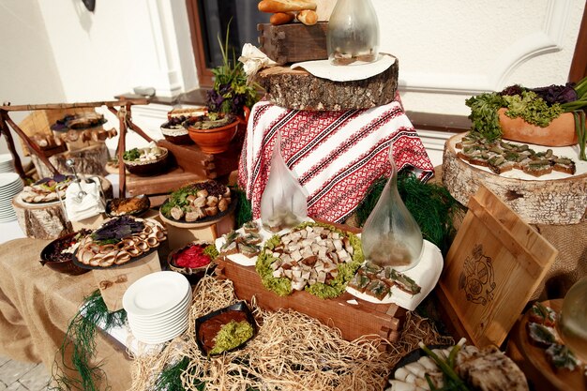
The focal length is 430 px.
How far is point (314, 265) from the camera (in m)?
1.250
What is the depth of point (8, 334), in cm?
206.3
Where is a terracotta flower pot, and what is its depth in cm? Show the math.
Position in the image: (538, 133)
Opposite edges: (500, 126), (576, 133)
Apparent size = sqrt((576 - 500)**2 + (133 - 126)**2) = 76 px
Real size ~ 26.0 cm
Depth = focal length * real size / apparent size = 430 * 26.0 / 76 = 147.1 cm
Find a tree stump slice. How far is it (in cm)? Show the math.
Position in the image: (326, 89)
Opposite edges: (255, 80), (394, 91)
Apparent size = sqrt((394 - 255)**2 + (91 - 80)**2) = 139 px
Real size ~ 46.9 cm
Depth = focal length * real size / apparent size = 430 * 46.9 / 139 = 145.1 cm
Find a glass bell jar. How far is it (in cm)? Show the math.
Position in the image: (392, 230)
Opposite edges: (389, 148), (396, 269)
Apparent size = sqrt((396 - 389)**2 + (269 - 148)**2) = 121 px
Real size ~ 33.4 cm
Depth = focal length * real size / apparent size = 430 * 33.4 / 121 = 118.7 cm
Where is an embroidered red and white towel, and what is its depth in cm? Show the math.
Position in the image: (330, 153)
Opposite edges: (240, 158), (424, 149)
Apparent size = sqrt((424 - 240)**2 + (158 - 149)**2) = 184 px
Real size ~ 66.6 cm
Depth = focal length * real size / apparent size = 430 * 66.6 / 184 = 155.6 cm
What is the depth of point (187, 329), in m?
1.345
